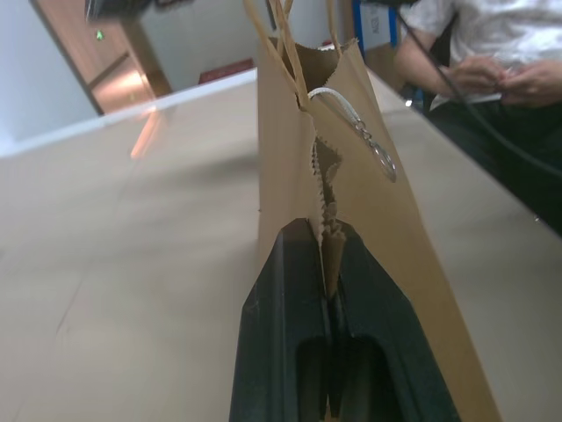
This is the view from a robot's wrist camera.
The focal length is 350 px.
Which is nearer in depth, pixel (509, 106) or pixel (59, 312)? pixel (59, 312)
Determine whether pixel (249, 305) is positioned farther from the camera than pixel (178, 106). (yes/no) No
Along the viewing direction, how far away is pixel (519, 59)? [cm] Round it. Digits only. 81
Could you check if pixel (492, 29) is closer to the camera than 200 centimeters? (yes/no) Yes
